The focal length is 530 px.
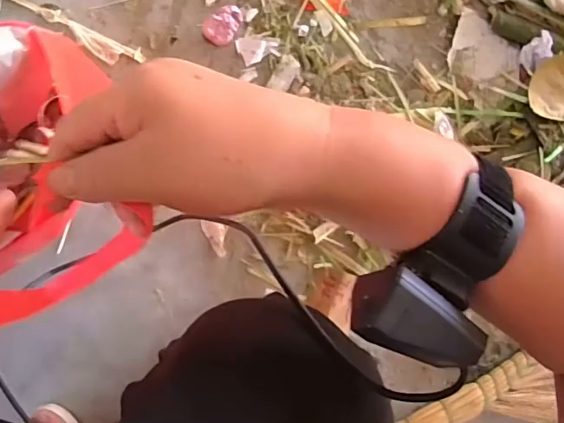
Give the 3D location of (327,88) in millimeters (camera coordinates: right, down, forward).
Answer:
(65, -158, 689)

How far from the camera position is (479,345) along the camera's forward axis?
242 mm

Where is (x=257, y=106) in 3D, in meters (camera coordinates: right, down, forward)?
(-0.009, -0.043, 0.217)

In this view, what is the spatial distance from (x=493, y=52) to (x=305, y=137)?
0.619 m

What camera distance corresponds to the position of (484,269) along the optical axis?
9.08 inches

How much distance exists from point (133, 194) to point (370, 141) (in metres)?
0.103

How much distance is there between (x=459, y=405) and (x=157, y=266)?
47.4cm

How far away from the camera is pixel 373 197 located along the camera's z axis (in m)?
0.224

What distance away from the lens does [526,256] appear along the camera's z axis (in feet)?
0.743

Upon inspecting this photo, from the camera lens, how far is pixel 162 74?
0.718 feet

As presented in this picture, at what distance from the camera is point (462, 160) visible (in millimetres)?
231

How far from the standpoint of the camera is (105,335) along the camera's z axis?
68.2 centimetres

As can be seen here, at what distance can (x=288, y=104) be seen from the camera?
223 mm

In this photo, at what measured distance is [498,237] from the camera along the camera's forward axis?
223 millimetres

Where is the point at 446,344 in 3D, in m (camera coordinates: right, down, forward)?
(0.080, 0.059, 0.236)
